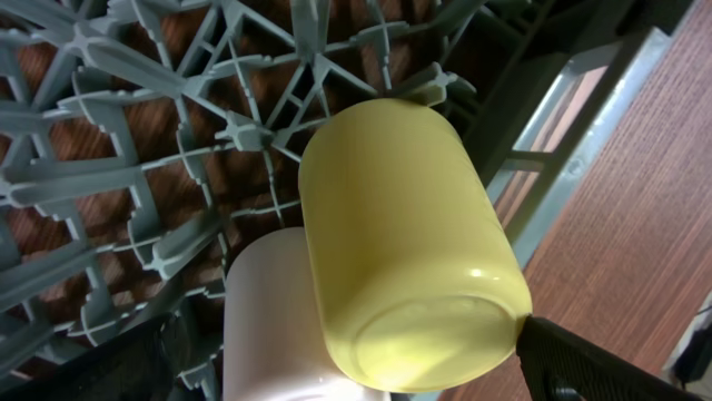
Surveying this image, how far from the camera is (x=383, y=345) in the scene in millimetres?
96

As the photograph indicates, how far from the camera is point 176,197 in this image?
0.696 ft

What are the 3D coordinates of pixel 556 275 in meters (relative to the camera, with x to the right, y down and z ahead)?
(0.145, 0.054, 0.254)

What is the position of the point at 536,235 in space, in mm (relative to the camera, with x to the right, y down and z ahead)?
(69, 13, 134)

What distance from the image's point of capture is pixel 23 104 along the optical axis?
17.9 centimetres

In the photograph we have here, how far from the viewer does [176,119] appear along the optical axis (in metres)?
0.205

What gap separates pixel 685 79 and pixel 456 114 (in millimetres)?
167

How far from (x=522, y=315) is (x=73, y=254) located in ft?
0.729

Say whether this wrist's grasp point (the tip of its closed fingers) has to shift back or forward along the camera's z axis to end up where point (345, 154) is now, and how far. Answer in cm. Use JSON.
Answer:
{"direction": "forward", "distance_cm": 2.5}

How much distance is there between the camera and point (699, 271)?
26.8 cm

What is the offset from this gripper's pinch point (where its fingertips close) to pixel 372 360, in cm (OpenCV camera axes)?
(0.6, 0.9, 0.3)

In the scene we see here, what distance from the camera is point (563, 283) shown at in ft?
0.837

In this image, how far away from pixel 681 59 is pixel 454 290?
10.69 inches

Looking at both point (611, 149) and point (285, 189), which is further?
point (611, 149)

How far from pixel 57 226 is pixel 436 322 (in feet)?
0.725

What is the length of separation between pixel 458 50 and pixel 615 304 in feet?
0.712

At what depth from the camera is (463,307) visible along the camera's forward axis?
0.295 feet

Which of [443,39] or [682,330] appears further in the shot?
[682,330]

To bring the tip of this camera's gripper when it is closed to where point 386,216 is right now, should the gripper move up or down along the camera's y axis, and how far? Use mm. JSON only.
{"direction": "up", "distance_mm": 30}

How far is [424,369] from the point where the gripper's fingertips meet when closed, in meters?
0.026

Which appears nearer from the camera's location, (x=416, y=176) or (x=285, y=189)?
(x=416, y=176)

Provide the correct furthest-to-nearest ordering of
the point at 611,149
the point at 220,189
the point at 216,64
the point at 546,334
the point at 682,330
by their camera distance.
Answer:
the point at 682,330
the point at 611,149
the point at 220,189
the point at 216,64
the point at 546,334

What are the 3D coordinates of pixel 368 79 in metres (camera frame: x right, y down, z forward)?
(0.010, -0.070, 0.211)

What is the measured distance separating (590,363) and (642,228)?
0.814 ft

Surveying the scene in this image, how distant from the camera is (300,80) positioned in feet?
0.672

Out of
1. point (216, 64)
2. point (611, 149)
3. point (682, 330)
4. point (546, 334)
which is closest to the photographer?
point (546, 334)

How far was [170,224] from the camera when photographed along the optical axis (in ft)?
0.706
